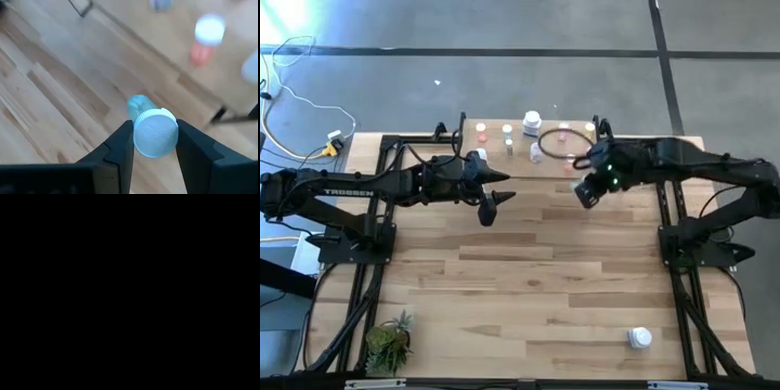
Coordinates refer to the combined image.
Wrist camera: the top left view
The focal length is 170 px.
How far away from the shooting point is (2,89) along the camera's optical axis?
45.7cm

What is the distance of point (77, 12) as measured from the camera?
17.82 inches

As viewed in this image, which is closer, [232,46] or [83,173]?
[83,173]

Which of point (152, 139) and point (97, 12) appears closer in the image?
point (152, 139)

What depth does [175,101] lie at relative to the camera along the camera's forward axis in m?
0.358

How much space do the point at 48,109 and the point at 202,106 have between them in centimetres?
34.6

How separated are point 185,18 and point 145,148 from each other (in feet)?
0.664

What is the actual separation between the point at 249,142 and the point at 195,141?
1.049ft

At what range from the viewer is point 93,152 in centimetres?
6.7

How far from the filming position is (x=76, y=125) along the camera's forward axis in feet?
1.296

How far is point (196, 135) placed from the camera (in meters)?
0.079

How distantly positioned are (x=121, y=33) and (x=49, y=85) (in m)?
0.214

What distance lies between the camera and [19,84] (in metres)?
0.449

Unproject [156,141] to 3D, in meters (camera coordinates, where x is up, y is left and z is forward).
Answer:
(-0.024, -0.015, 0.094)

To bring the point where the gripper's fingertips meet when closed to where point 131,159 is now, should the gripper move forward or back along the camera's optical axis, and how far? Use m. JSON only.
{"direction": "back", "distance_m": 0.020}

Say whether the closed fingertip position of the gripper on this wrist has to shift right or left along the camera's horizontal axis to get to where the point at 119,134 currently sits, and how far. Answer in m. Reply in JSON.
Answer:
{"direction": "left", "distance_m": 0.022}

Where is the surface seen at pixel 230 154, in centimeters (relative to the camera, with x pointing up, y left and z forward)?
(-2.1, -3.7, 6.1)

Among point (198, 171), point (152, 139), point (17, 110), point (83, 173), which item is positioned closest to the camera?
point (83, 173)

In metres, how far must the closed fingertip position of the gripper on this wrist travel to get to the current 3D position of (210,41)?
0.102

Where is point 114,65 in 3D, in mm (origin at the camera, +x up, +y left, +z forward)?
(72, 33, 404)

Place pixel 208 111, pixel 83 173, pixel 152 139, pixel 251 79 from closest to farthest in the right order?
pixel 83 173 < pixel 152 139 < pixel 251 79 < pixel 208 111

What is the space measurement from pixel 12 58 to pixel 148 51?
13.99 inches

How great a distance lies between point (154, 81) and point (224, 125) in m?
0.166

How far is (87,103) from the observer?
399 millimetres

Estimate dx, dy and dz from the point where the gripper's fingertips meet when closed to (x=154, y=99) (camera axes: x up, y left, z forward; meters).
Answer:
(0.014, -0.038, 0.260)

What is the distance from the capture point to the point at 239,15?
0.215m

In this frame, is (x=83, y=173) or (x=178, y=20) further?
(x=178, y=20)
